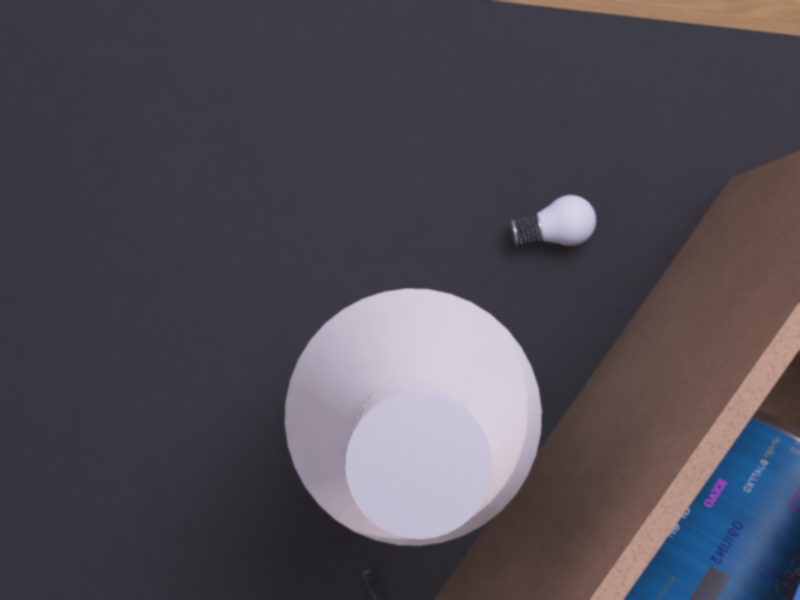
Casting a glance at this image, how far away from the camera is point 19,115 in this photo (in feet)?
1.827

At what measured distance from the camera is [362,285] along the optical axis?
556 mm

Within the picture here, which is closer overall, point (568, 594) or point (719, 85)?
point (568, 594)

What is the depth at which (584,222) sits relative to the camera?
53.6 cm

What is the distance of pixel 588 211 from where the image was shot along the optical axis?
53.8 centimetres

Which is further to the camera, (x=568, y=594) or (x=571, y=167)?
(x=571, y=167)

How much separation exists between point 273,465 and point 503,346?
8.75 inches

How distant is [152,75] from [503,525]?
0.250 m

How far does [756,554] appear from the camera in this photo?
45.0 centimetres

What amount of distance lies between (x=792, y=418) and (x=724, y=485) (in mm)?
105

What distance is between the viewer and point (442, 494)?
25.5cm

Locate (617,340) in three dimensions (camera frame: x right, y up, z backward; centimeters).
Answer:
(9.7, -1.8, -55.4)

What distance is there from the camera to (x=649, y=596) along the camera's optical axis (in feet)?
1.504

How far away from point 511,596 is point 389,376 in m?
0.137

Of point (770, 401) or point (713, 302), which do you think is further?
point (770, 401)

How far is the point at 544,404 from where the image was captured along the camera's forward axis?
21.88 inches

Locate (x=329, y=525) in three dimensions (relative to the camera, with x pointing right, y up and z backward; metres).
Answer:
(-0.031, -0.100, -0.555)
